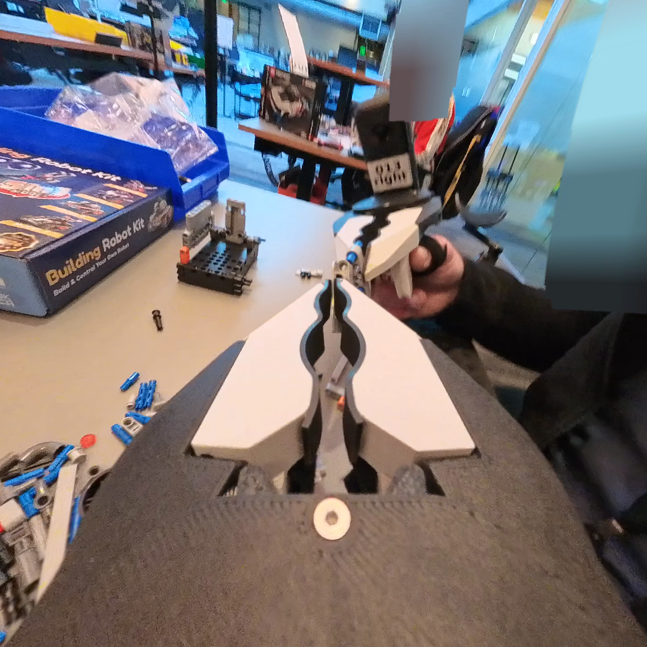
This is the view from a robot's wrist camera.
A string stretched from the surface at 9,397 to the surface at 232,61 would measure 636.4cm.
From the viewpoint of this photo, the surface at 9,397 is 21.7cm away.
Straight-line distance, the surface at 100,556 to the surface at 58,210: 36.8cm.
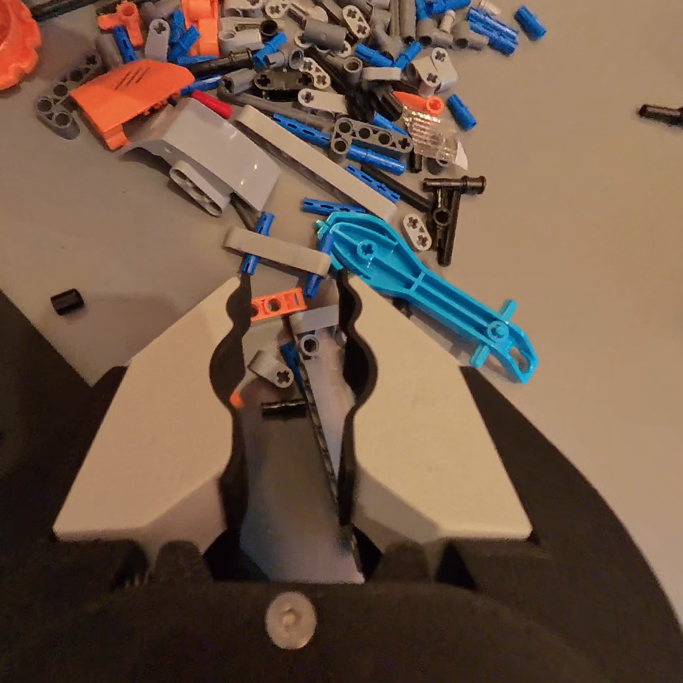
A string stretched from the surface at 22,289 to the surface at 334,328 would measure 11.1cm.
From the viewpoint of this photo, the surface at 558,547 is 6.6cm away.
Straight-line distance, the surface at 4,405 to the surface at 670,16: 32.0cm.
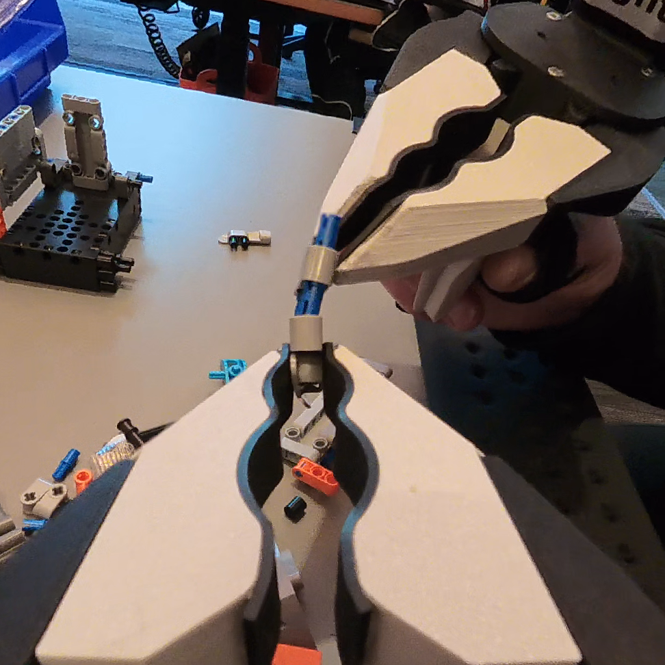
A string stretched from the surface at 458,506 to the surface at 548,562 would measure 1.5cm.
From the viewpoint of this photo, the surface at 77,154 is 37.4cm away.
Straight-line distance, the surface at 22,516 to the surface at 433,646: 21.5cm.
